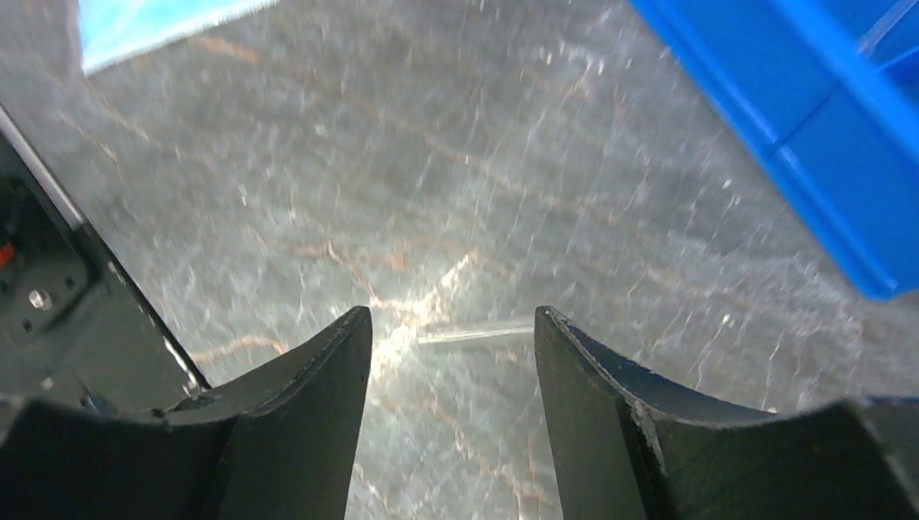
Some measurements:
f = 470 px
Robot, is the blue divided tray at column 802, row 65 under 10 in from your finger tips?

Yes.

